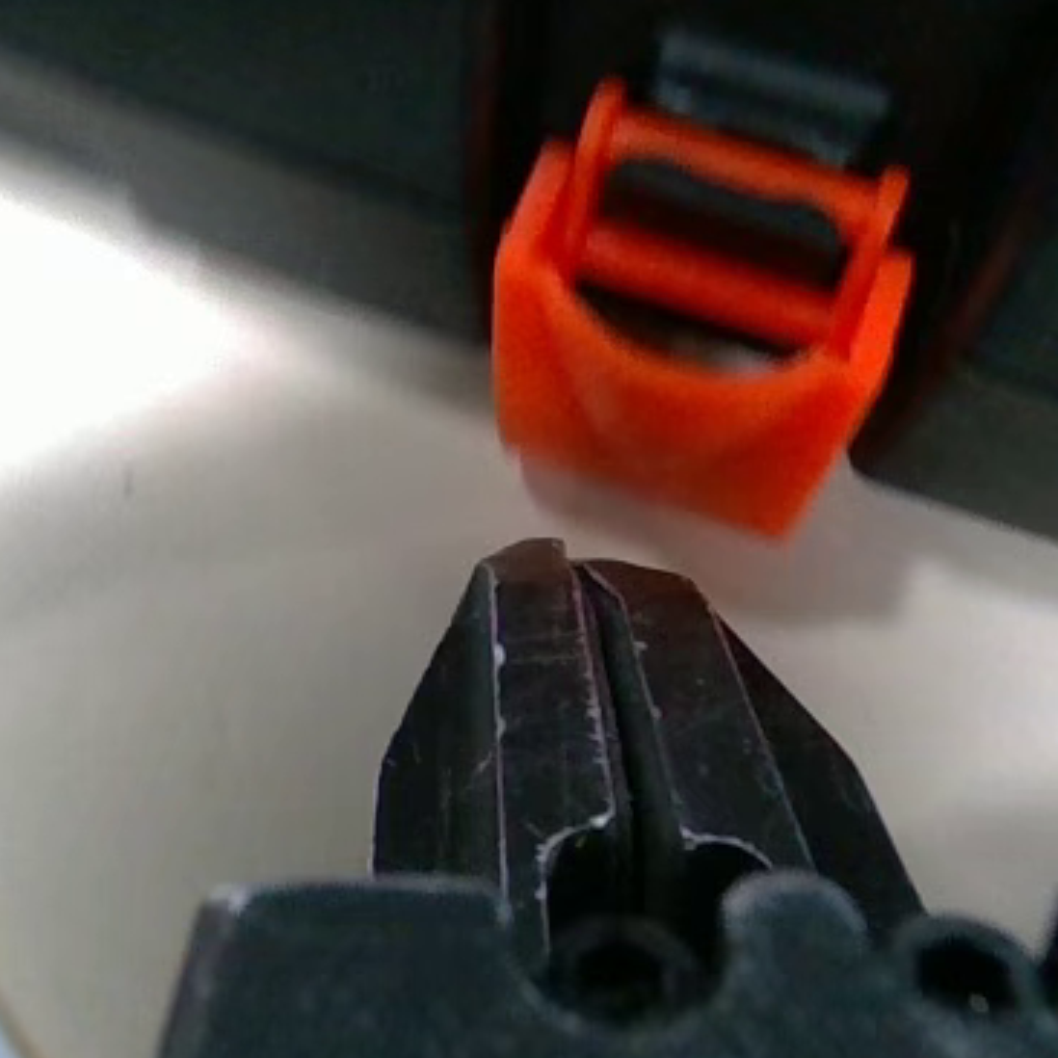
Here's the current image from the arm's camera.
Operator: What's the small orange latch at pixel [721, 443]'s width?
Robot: 2.7 cm wide.
